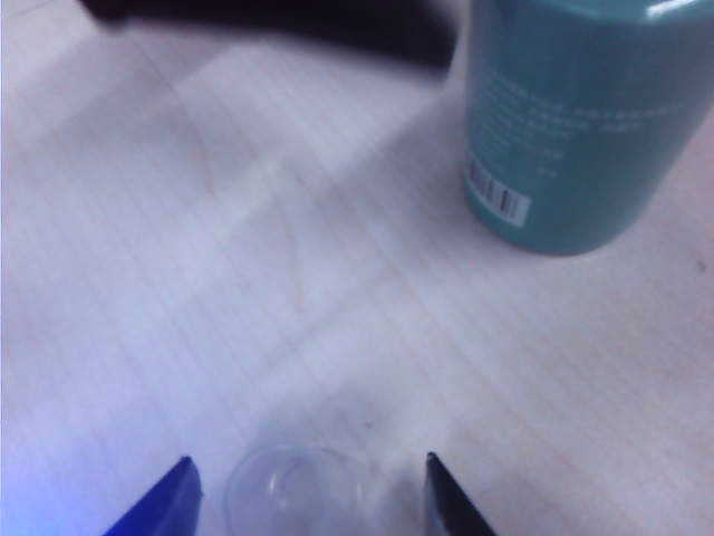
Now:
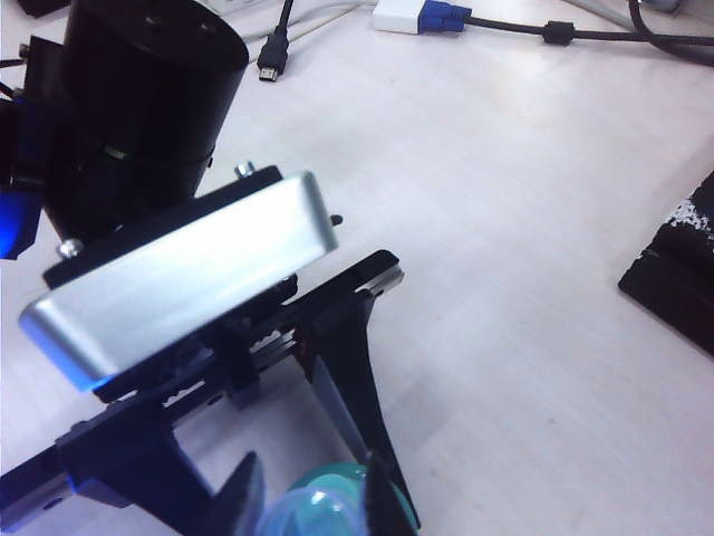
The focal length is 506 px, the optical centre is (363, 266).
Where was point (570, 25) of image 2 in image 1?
out of view
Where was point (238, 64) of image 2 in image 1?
moved
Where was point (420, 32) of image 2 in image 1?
out of view
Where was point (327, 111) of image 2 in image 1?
out of view
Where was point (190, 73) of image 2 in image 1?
moved
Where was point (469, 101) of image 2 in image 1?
out of view
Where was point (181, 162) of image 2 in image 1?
moved
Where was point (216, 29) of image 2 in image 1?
moved
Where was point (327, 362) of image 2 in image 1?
moved
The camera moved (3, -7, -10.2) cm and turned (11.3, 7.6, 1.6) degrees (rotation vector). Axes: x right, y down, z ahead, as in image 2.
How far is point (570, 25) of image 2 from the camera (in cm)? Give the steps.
Match in image 1: out of view, so can't triangulate
Depth by eye ≈ 40.1 cm
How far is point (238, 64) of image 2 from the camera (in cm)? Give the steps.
Match in image 1: it moved, so can't triangulate
Depth by eye ≈ 18.8 cm
